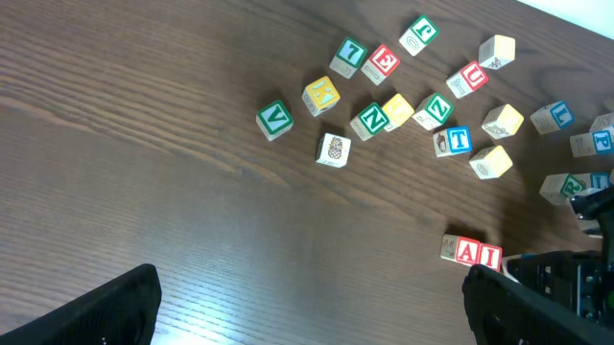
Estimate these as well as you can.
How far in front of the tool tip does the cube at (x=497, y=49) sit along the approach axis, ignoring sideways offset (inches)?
14.0 inches
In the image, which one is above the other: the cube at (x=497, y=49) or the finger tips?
the cube at (x=497, y=49)
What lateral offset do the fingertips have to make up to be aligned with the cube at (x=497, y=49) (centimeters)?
24.2 centimeters right
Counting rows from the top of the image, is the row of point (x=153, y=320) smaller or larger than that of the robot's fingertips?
larger
